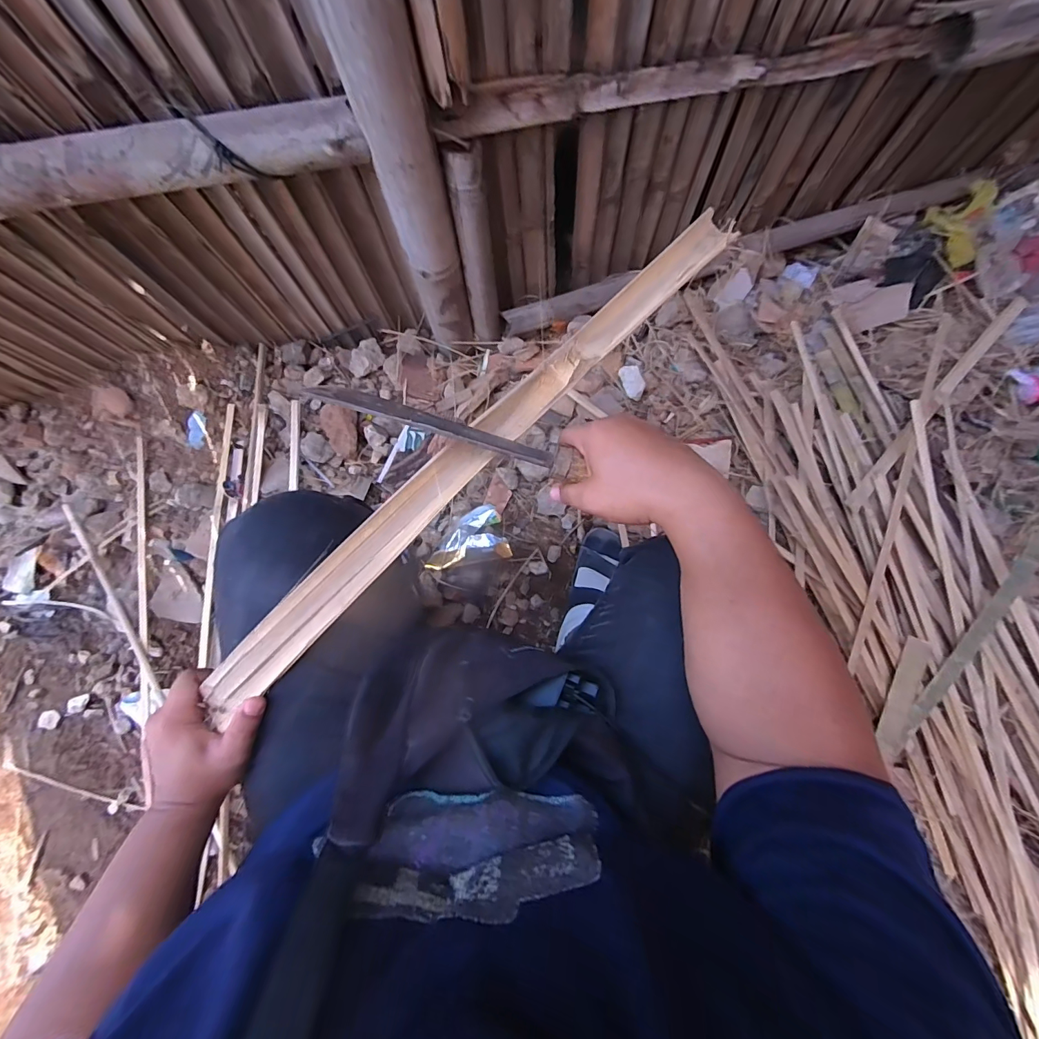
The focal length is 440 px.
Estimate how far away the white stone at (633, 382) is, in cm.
79.1
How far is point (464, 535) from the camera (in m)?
0.75
